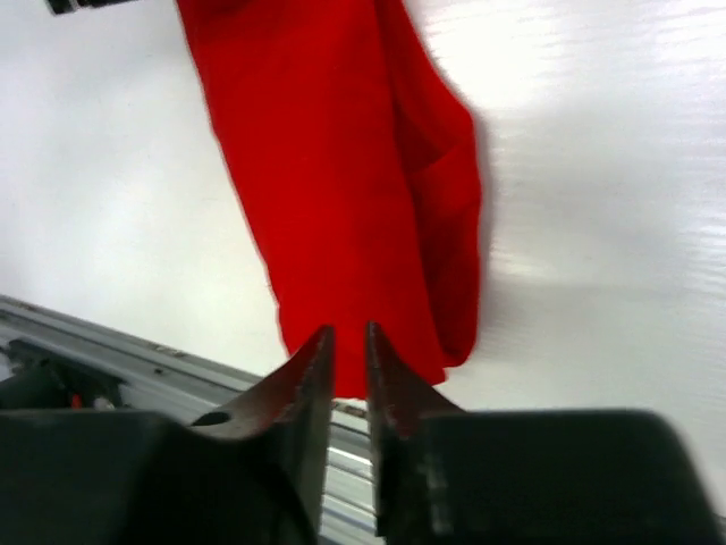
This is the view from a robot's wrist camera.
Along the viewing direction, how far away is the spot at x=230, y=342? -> Around 33.1 cm.
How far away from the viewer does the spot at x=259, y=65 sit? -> Roughly 21.4 cm from the viewpoint.
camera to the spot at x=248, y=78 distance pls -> The camera is 22.0 cm from the spot at x=248, y=78.
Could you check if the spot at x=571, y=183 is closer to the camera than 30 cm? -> Yes
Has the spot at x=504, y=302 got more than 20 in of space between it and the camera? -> No
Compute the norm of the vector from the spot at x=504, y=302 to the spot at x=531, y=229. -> 3.8 cm or so.
